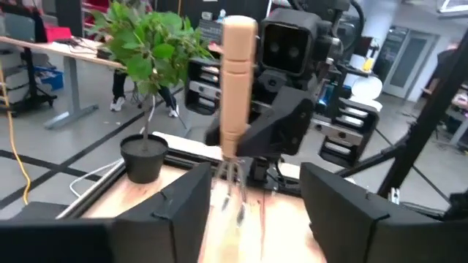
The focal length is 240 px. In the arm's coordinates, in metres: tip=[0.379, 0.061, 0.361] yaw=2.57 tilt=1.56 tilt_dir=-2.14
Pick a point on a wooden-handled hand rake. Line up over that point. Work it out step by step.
Wooden-handled hand rake: pixel (237, 87)
Where the gripper would land: below the image
Offset right in the image ≈ -0.016 m
Offset up in the image ≈ 0.042 m
Image right, in the arm's axes = (cos(yaw), sin(yaw)) = (cos(2.57), sin(2.57)) = (-0.841, 0.541)
Image up, in the arm's axes = (-sin(yaw), cos(yaw)) = (-0.541, -0.841)
Move = offset right × image right + offset up × image up = -0.016 × (-0.841, 0.541) + 0.042 × (-0.541, -0.841) = (-0.009, -0.044) m
Goal = tip + move = (0.379, 0.061) + (-0.009, -0.044) = (0.370, 0.017) m
Distance to move = √((-0.009)² + (-0.044)²) = 0.045 m
Lined up before the move (within 0.02 m)? 0.045 ≥ 0.02, so no
